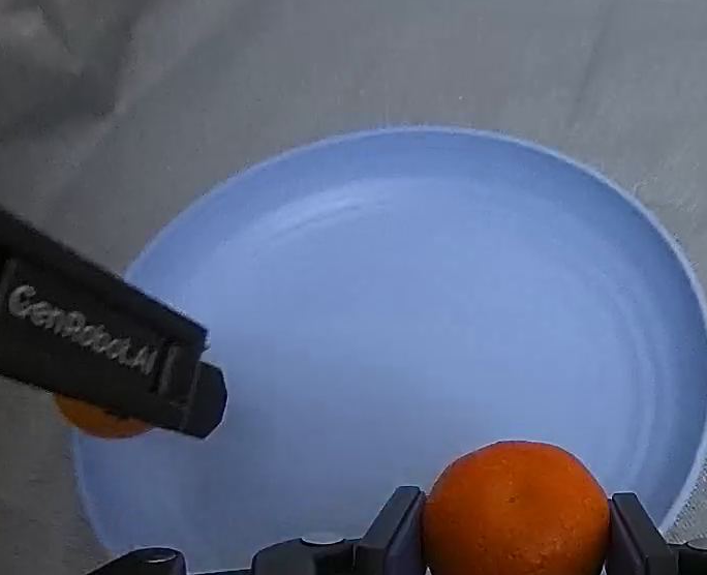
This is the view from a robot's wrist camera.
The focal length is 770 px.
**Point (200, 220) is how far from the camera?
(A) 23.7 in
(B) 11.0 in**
B

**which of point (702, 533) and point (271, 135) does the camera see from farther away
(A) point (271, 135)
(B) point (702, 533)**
A

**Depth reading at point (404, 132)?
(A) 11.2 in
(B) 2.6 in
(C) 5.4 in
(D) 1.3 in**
A

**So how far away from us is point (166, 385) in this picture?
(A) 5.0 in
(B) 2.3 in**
A

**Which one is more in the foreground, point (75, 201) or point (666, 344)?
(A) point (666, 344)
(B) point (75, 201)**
A

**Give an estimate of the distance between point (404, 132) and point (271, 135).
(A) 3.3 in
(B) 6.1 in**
A

